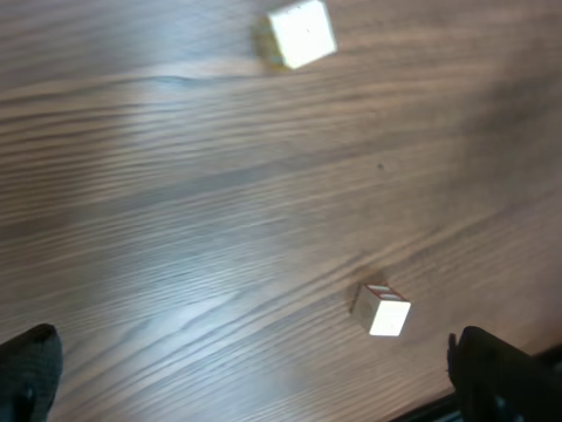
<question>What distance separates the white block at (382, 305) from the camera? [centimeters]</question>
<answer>29.6</answer>
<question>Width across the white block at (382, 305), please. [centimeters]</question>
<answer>4.0</answer>
